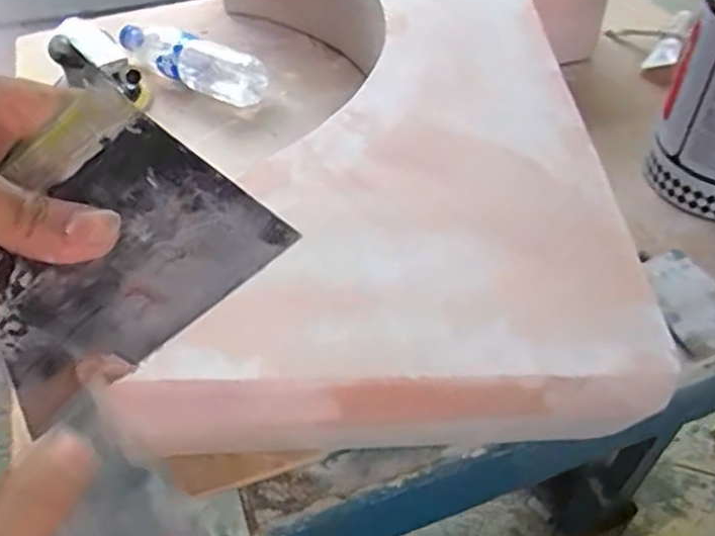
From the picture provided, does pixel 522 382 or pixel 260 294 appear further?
pixel 260 294

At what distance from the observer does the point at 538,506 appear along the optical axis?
3.946 ft

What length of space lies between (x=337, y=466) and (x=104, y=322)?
295 mm

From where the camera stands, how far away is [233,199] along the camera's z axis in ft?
0.822

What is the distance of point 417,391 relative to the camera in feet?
1.245

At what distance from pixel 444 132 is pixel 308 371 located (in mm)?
267

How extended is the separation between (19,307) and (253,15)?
2.702 ft

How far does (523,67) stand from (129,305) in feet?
1.664

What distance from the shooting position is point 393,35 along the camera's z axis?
0.657 meters

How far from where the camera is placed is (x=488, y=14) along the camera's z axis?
72.1 cm

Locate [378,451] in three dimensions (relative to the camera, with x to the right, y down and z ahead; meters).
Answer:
(0.017, 0.145, 0.494)

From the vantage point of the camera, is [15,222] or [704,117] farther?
[704,117]

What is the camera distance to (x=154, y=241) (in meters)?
0.252

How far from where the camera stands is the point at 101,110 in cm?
26.1

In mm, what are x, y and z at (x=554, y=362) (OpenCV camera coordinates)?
(121, 58, 378)

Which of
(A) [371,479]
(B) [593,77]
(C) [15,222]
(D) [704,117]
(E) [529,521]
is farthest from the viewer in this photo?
(E) [529,521]

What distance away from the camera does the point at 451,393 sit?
0.380m

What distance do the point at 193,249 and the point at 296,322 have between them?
169mm

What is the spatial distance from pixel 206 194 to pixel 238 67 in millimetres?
622

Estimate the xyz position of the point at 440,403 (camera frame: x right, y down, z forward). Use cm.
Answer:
(5.1, 8.4, 38.7)

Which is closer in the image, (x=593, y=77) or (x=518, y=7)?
(x=518, y=7)

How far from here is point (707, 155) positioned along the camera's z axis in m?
0.626

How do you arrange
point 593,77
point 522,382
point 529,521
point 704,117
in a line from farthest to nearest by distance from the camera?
point 529,521 → point 593,77 → point 704,117 → point 522,382
